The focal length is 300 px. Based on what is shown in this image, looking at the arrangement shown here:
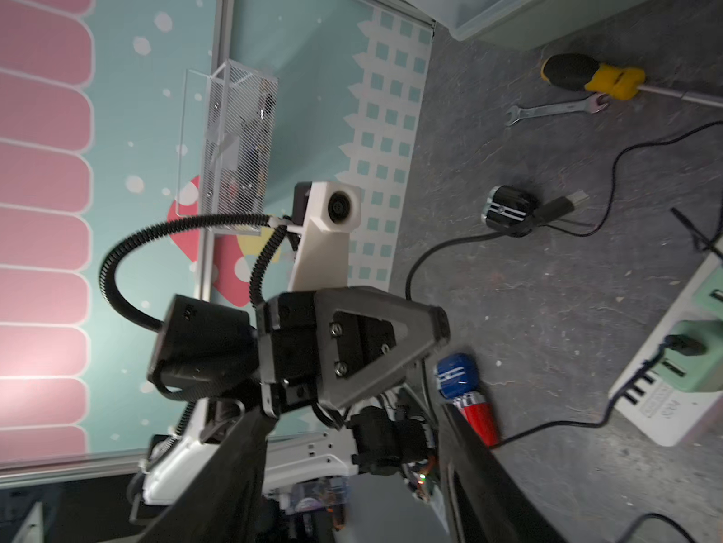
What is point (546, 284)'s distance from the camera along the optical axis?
1.238 feet

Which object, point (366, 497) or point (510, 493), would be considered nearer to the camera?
point (510, 493)

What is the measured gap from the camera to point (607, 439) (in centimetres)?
31.1

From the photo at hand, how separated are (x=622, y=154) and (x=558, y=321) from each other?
0.17m

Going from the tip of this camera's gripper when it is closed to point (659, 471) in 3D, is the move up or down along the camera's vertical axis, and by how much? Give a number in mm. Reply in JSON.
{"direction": "down", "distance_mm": 110}

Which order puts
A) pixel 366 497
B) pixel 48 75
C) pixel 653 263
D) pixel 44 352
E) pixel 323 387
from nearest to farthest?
pixel 323 387 < pixel 653 263 < pixel 48 75 < pixel 44 352 < pixel 366 497

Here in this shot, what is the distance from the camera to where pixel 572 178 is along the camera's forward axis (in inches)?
14.07

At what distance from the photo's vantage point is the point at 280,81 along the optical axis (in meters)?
0.63

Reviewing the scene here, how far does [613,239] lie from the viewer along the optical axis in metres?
0.32

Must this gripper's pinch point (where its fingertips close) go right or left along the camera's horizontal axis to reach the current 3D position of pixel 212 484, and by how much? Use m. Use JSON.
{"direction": "left", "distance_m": 0.031}

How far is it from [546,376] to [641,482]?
10.9 cm

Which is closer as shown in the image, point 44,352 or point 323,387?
point 323,387

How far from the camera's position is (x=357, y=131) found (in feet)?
2.33

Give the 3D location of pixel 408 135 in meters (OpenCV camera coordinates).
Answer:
(0.116, -0.317, 0.758)

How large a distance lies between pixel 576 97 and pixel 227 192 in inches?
19.61

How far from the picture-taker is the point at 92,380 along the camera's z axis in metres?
0.63

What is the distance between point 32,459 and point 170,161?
667mm

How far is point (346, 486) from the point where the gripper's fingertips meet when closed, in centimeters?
95.4

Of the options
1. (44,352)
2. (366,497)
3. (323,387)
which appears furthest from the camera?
(366,497)

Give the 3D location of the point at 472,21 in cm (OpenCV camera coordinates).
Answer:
(12.8, -27.2, 35.2)

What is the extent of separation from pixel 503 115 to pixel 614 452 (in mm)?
408

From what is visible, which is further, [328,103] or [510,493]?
[328,103]

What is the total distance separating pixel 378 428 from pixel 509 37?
1.778 feet

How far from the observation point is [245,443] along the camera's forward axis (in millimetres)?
86

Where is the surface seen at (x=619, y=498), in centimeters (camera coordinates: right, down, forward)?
(23.9, 19.7, 29.9)

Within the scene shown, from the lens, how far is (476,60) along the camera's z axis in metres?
0.52

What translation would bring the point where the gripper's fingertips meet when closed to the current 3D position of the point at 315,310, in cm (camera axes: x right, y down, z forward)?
(-2.8, -2.4, 10.5)
